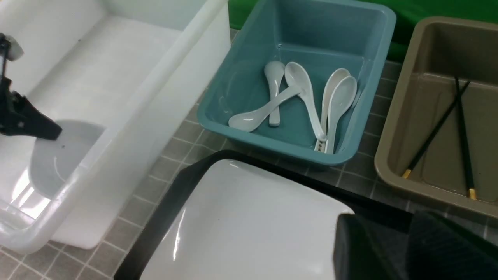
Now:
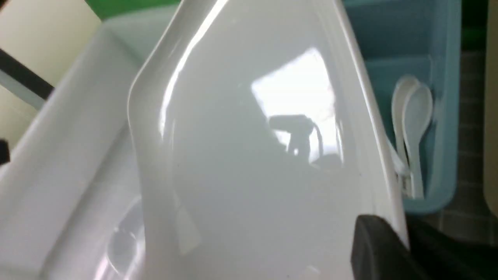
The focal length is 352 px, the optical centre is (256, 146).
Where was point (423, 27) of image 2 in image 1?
[364, 31]
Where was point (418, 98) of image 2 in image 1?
[346, 86]
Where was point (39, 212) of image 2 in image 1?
out of view
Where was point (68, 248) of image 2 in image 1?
out of view
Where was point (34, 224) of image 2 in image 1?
out of view
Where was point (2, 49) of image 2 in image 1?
out of view
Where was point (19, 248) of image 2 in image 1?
out of view
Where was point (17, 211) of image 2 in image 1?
out of view
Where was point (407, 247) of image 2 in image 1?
on the gripper
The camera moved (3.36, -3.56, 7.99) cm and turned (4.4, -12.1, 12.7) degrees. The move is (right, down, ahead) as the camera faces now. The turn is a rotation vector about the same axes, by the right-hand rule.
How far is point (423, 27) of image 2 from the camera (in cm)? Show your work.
Same point in image 1: (364, 31)
Lens distortion: small
Corrected for the turn = (364, 31) rotated by (-4.4, 12.1, -12.7) degrees = (420, 21)
Shift in y = 21 - 27 = -6 px, too small to triangulate
Estimated depth ≈ 48.3 cm
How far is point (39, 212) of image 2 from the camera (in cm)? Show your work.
Same point in image 1: out of view, so can't triangulate
Estimated depth ≈ 63.9 cm
